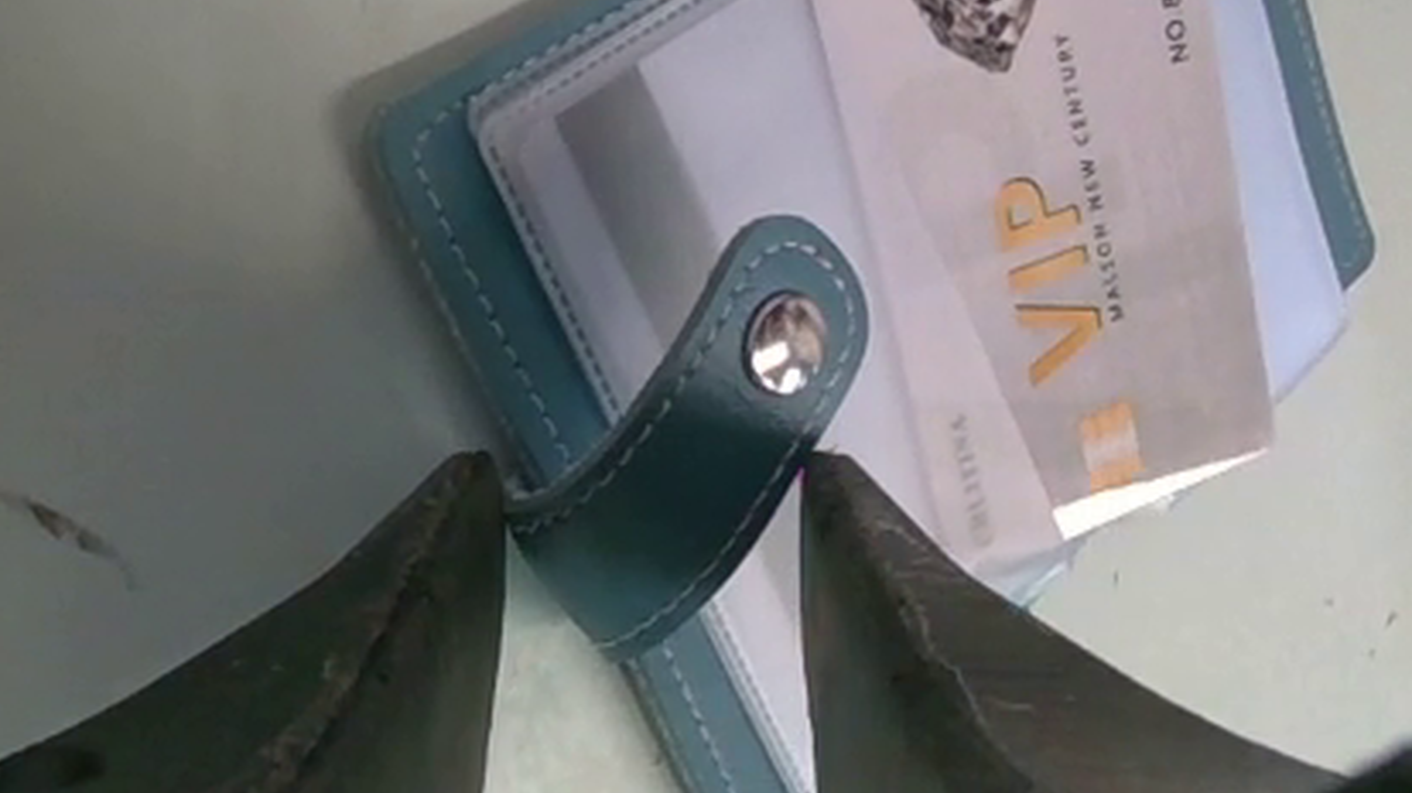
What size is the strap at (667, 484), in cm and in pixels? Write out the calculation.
True span ≈ 4.3 cm
Opposite edges: (567, 607), (850, 264)
Span in the image = √((850 - 567)² + (607 - 264)²) = 445 px
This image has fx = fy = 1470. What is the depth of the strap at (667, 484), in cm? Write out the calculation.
Depth = focal length · true span / span in the image = 1470 · 4.3 / 445 = 14.2 cm
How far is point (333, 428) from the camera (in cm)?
14.3
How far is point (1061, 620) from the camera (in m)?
0.216
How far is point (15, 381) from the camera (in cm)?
12.5
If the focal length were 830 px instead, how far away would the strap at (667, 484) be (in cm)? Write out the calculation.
Depth = focal length · true span / span in the image = 830 · 4.3 / 445 = 8.0 cm
